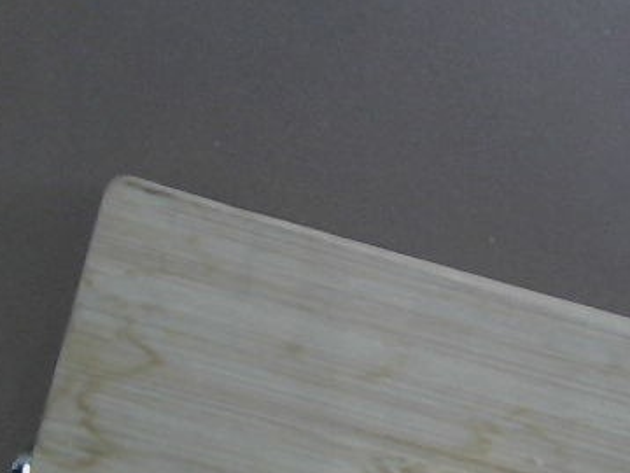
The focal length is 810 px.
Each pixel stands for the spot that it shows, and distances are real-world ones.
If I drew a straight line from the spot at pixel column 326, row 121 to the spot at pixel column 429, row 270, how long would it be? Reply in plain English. That's roughly 4.4 centimetres.
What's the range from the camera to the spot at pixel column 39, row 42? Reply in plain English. Roughly 19.2 centimetres.
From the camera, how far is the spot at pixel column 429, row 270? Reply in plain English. Approximately 16.9 centimetres.
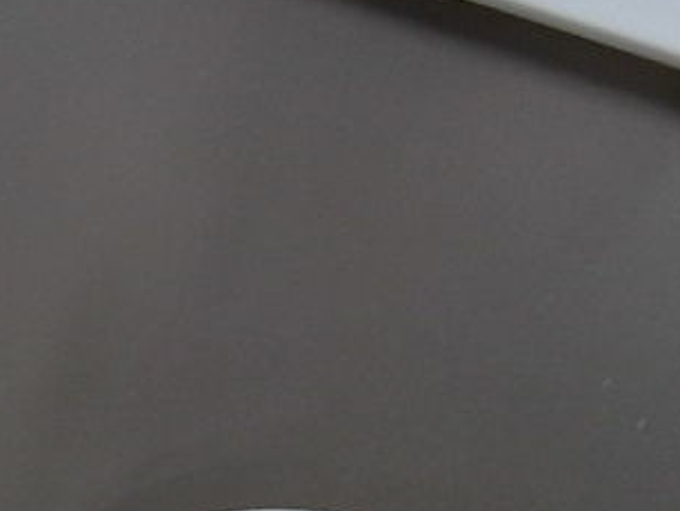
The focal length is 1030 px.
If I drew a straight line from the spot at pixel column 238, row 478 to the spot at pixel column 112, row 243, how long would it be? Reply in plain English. That's roughly 9.1 centimetres.
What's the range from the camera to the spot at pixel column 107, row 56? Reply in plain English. Roughly 36.3 centimetres.
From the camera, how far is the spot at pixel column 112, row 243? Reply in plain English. Approximately 33.6 centimetres.
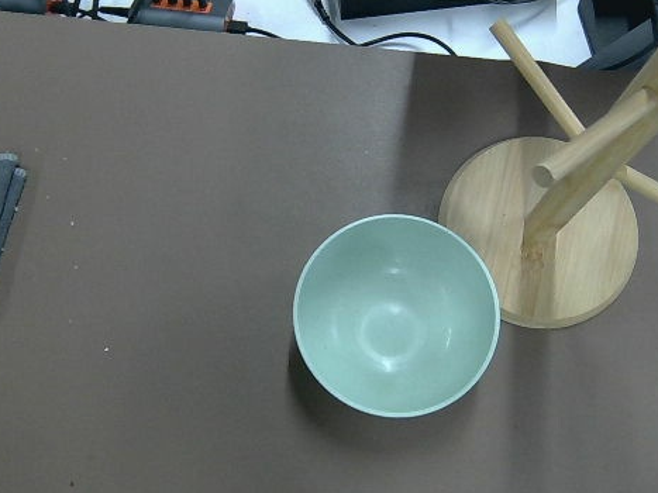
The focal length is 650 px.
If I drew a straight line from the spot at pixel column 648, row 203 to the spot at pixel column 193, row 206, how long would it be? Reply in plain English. That's roughly 35.5 centimetres.
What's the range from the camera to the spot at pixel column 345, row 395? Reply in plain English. Roughly 41.3 centimetres.
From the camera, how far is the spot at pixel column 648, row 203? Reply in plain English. Approximately 49.9 centimetres.
